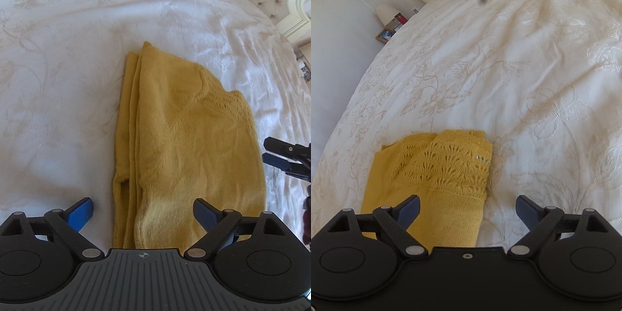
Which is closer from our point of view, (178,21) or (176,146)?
(176,146)

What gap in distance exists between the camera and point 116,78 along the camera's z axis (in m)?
0.169

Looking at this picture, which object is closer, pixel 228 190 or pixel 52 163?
pixel 52 163

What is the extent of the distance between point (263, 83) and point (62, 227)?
46.0 centimetres

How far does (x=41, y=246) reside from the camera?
0.177 feet

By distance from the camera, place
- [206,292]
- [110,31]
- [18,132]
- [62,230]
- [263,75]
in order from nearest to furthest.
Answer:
[206,292] → [62,230] → [18,132] → [110,31] → [263,75]

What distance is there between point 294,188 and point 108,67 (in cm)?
44.7

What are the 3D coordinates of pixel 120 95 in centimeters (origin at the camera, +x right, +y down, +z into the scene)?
(-3.4, -6.0, 16.7)

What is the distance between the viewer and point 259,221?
0.080 m

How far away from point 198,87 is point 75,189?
0.163 metres

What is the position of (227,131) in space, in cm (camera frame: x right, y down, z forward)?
(8.4, -2.8, 19.1)

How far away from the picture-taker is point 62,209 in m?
0.120

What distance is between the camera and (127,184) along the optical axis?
0.492 feet

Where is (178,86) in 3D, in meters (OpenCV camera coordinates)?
(0.024, -0.074, 0.178)

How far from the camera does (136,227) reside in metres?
0.131

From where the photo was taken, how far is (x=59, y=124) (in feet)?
0.431

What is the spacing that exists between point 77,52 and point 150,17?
6.00 inches

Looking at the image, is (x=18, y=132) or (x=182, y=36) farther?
(x=182, y=36)

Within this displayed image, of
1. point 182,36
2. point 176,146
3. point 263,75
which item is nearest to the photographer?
point 176,146

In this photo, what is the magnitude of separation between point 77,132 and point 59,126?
1.7cm

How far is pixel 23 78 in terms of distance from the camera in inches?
4.69

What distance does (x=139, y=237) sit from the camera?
131 mm
